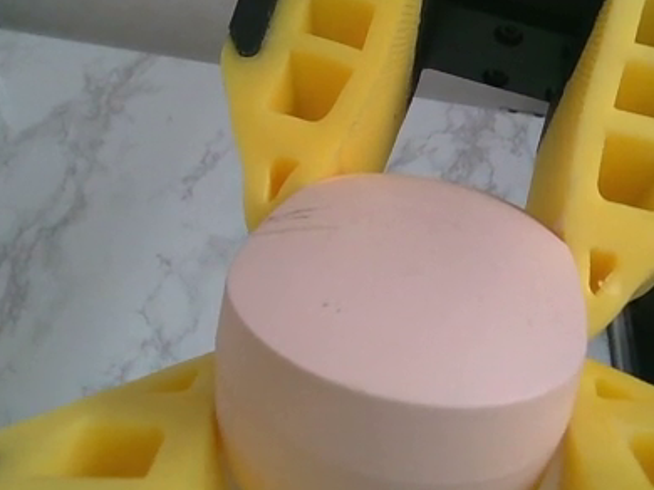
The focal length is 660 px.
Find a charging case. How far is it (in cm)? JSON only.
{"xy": [401, 376], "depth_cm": 6.0}
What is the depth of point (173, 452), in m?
0.06
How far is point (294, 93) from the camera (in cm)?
10.5
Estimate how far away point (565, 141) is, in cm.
9.8
